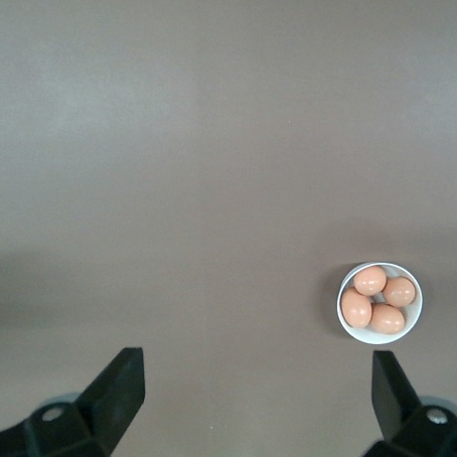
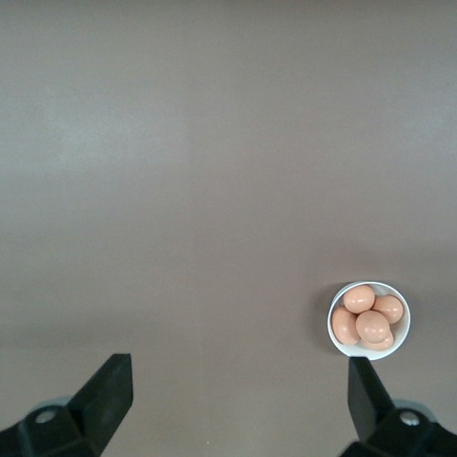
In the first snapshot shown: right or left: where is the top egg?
right
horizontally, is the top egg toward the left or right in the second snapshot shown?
right
